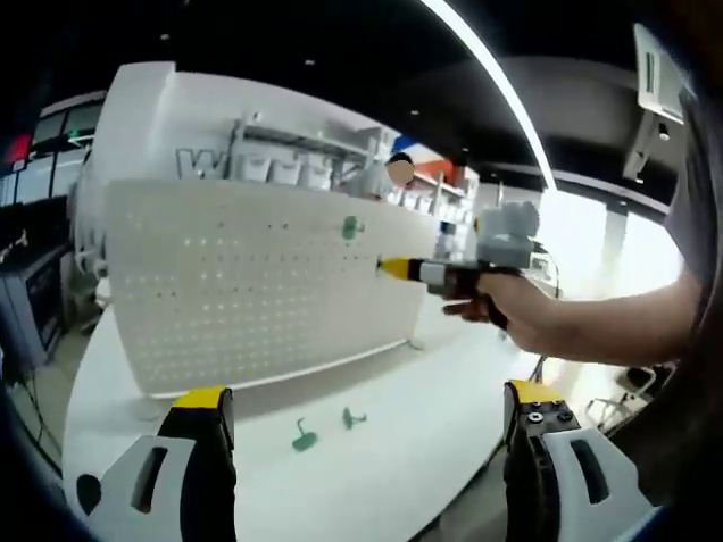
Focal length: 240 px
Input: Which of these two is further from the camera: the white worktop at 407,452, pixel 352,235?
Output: Pixel 352,235.
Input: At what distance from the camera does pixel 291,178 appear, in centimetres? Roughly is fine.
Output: 214 centimetres.
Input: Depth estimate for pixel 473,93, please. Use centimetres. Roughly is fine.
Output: 209 centimetres.
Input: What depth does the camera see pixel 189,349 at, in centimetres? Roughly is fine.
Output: 31 centimetres.
